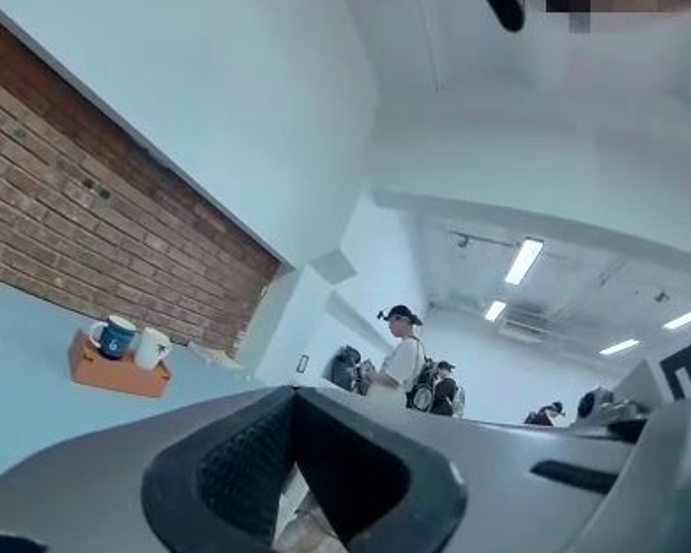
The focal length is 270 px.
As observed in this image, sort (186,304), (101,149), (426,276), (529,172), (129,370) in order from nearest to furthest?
(129,370) → (101,149) → (186,304) → (529,172) → (426,276)

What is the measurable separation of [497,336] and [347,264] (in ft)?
15.84

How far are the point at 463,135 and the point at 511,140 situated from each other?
0.31m

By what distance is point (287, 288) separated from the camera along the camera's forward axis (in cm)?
154.3

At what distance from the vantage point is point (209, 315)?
1235mm

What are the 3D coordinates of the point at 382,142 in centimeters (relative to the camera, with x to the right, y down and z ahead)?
(29.6, -96.7, 183.3)

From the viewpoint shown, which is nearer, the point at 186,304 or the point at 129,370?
the point at 129,370

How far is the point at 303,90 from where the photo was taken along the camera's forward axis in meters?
1.21

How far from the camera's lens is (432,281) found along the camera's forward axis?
5.05 m

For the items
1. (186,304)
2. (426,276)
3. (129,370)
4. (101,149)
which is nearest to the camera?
(129,370)

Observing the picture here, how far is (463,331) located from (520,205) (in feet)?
15.23

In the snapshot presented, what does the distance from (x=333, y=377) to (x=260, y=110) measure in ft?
8.27

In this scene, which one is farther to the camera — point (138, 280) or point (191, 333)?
point (191, 333)

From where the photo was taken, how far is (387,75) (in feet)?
6.00

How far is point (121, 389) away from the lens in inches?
18.53

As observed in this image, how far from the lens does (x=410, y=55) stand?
1.62m

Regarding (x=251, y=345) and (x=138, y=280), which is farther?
(x=251, y=345)

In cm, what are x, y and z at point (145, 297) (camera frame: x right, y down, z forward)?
(-81.4, 10.0, 90.6)

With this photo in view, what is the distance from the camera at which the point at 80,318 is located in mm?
644

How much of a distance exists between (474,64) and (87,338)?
8.779 ft

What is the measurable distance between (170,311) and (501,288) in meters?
4.56

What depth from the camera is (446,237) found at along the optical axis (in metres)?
3.56

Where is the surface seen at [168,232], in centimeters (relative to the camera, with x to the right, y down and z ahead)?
(-72.0, -18.0, 93.1)
